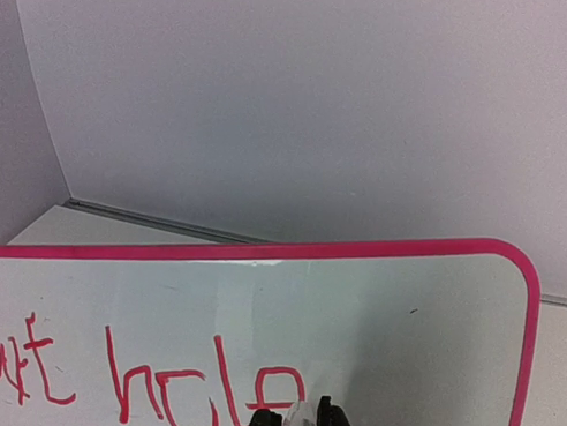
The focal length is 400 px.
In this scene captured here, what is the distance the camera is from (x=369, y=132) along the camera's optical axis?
458mm

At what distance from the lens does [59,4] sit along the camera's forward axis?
0.527 metres

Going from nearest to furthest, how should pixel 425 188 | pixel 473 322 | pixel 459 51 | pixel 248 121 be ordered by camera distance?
1. pixel 473 322
2. pixel 459 51
3. pixel 425 188
4. pixel 248 121

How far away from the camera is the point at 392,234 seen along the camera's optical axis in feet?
1.714

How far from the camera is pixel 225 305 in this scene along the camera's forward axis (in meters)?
0.147

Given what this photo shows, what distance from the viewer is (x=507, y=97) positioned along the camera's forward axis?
1.197 ft

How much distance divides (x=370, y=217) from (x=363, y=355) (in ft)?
1.288

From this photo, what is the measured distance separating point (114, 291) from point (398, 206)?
40.8cm

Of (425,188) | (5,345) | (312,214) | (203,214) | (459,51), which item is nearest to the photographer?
(5,345)

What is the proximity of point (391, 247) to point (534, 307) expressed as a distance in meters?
0.067

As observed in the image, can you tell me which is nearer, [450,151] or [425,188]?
[450,151]

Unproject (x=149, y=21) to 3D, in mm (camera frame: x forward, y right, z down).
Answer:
(487, -187, -265)

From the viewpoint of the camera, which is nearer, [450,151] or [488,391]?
[488,391]

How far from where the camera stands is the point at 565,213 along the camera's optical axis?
1.307 ft

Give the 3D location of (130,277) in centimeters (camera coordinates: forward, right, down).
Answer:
(15.1, -6.2, 2.6)

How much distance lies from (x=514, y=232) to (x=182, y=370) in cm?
44.4

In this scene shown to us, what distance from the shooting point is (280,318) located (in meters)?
0.146

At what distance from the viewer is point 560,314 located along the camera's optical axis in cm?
40.3

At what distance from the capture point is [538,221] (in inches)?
16.52

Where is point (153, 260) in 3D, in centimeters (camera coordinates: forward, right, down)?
(15.0, -5.1, 1.8)

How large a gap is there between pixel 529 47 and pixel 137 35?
1.639 feet

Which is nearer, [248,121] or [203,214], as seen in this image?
[248,121]

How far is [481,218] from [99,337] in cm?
44.5
